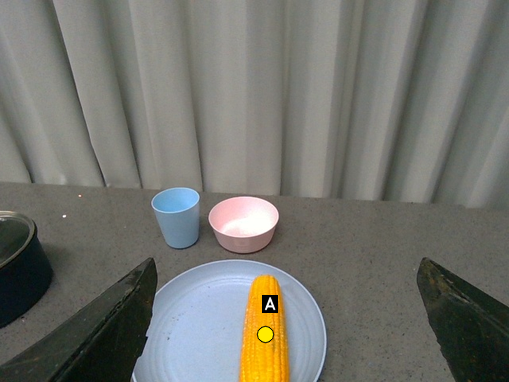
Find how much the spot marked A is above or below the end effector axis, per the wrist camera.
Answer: down: 232 mm
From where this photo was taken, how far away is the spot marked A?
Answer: roughly 342 mm
